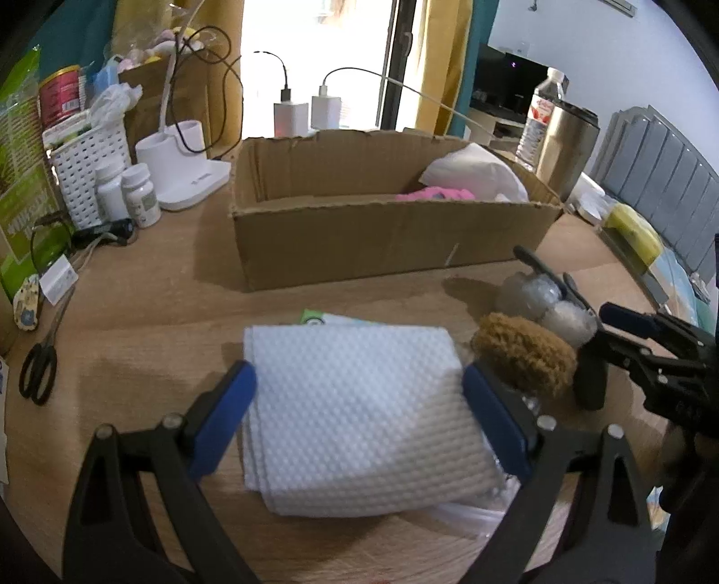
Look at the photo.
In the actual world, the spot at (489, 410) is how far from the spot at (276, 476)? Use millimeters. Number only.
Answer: 87
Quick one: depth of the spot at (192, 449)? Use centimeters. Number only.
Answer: 6.0
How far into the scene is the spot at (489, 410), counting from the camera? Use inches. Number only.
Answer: 3.4
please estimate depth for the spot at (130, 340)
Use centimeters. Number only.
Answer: 13.7
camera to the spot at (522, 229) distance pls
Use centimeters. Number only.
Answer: 18.8
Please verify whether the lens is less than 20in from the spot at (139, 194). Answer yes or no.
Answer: Yes.
